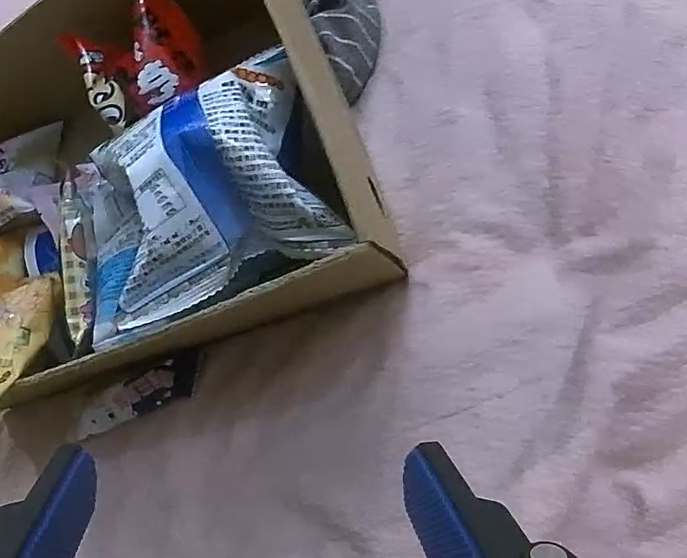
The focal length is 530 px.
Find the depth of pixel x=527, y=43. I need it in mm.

Depth: 255 mm.

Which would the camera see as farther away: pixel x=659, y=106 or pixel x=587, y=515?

Farther: pixel x=659, y=106

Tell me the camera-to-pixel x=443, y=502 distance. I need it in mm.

That's 90 mm.

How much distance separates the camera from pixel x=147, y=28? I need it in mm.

The depth is 221 mm.

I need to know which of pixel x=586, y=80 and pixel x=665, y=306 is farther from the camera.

Farther: pixel x=586, y=80

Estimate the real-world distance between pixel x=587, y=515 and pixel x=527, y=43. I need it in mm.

Estimated: 225 mm.

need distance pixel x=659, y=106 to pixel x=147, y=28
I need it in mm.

approx 242 mm

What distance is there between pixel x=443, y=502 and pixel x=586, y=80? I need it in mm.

Straight line: 224 mm.

